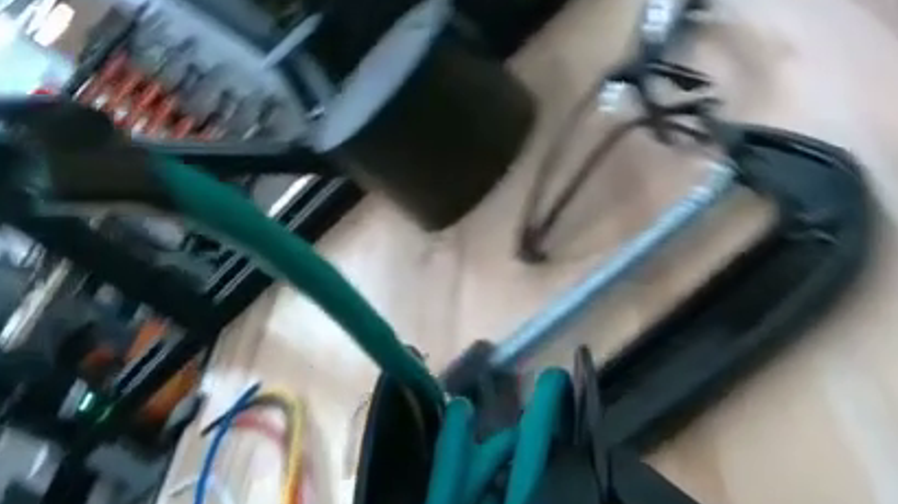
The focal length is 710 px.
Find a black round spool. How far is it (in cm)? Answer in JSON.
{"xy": [426, 123], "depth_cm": 35.5}
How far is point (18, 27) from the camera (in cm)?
432.5
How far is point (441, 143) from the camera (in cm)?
36.2
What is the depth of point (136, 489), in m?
3.21
